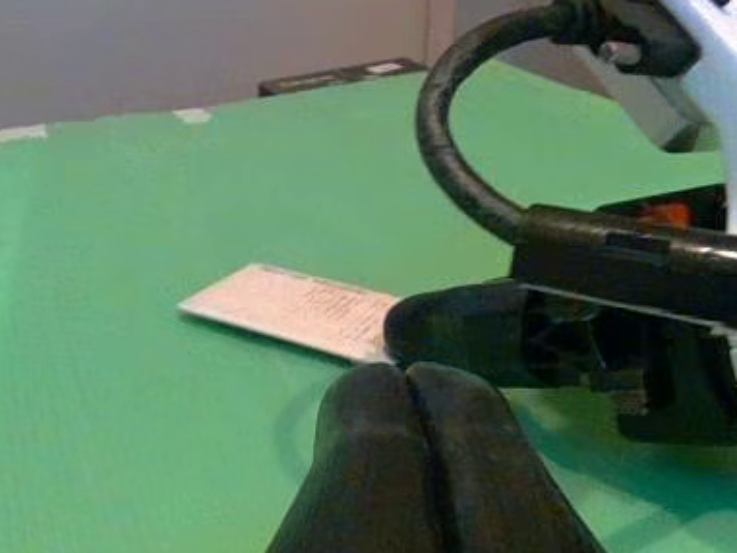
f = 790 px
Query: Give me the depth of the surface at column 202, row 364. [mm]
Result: Looks like 261 mm.
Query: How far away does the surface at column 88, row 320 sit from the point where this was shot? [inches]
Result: I'd estimate 11.1 in.
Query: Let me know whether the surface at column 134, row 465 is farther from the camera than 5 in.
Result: Yep.
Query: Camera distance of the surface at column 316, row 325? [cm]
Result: It's about 27.2 cm away.
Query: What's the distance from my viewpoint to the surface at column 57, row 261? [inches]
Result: It's roughly 12.6 in from the lens.
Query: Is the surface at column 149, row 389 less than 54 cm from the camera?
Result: Yep.
